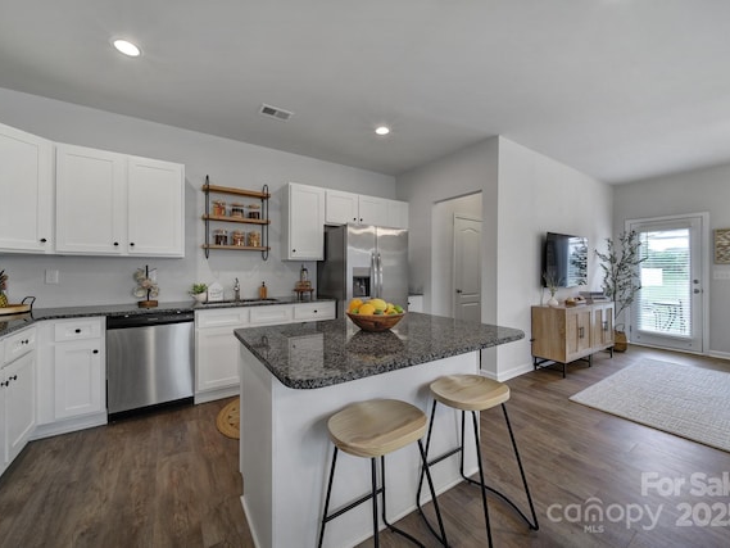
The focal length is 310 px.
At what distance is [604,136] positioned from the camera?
3.51 m

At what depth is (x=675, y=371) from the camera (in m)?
3.82

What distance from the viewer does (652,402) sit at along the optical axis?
2930 millimetres

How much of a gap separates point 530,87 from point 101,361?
4112mm

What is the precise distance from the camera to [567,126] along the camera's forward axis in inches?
128

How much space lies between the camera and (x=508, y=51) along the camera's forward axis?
7.01ft

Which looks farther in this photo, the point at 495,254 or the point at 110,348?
the point at 495,254

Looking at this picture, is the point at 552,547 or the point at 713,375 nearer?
the point at 552,547

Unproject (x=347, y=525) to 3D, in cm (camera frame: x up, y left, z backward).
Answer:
(-113, 8, -140)

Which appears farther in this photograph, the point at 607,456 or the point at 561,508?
the point at 607,456

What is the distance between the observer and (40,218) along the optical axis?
94.6 inches

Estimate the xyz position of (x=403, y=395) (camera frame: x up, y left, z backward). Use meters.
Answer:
(-0.62, -0.19, -1.57)

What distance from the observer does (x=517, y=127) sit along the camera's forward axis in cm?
327

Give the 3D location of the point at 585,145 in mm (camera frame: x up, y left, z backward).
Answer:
(1541, -2650, -3753)

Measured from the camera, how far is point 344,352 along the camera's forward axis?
4.25 feet

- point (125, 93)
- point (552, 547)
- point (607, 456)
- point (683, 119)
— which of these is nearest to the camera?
point (552, 547)

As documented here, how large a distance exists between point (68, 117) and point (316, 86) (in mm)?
2291

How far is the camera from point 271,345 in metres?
1.38

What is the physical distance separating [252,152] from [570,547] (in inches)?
165

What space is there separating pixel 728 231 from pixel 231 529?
22.0ft

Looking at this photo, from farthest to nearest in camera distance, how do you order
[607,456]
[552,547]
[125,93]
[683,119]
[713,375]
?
[713,375] → [683,119] → [125,93] → [607,456] → [552,547]

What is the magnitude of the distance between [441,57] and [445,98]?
0.56m

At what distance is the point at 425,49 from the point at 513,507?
9.26 feet
